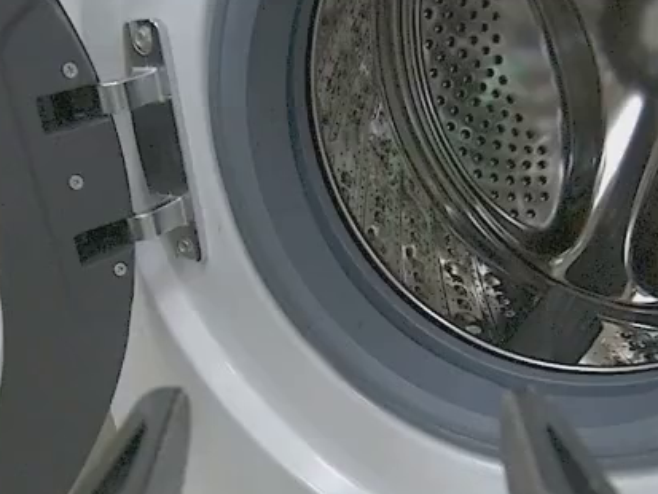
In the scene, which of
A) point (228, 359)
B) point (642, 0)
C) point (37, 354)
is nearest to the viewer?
point (37, 354)

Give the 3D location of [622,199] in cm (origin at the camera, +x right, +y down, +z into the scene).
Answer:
(26.4, -4.1, 71.7)

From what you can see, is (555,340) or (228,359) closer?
(228,359)

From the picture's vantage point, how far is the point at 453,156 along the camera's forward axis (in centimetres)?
79.7

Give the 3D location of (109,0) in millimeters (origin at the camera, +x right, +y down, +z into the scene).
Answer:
(-120, -133, 451)

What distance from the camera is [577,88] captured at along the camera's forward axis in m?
0.708

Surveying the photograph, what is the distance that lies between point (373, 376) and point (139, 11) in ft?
0.789

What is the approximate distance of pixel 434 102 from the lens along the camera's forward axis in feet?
2.604

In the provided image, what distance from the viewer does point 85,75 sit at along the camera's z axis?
0.419 metres

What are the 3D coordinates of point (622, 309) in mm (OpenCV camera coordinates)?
(279, 60, 743)

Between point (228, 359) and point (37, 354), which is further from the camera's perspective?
point (228, 359)

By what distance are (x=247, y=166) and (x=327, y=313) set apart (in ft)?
0.310

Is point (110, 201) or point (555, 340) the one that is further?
point (555, 340)

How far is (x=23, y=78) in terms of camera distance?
0.396 meters

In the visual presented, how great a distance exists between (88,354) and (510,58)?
0.477 meters

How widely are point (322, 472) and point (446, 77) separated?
0.432 meters

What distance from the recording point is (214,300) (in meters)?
0.502

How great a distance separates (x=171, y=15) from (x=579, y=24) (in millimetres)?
395

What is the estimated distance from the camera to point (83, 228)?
432 mm

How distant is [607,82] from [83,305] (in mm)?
484

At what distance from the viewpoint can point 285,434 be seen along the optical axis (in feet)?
1.663

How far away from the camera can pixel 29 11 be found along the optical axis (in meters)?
0.392

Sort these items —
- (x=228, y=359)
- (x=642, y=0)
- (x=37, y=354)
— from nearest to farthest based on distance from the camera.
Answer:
(x=37, y=354)
(x=228, y=359)
(x=642, y=0)
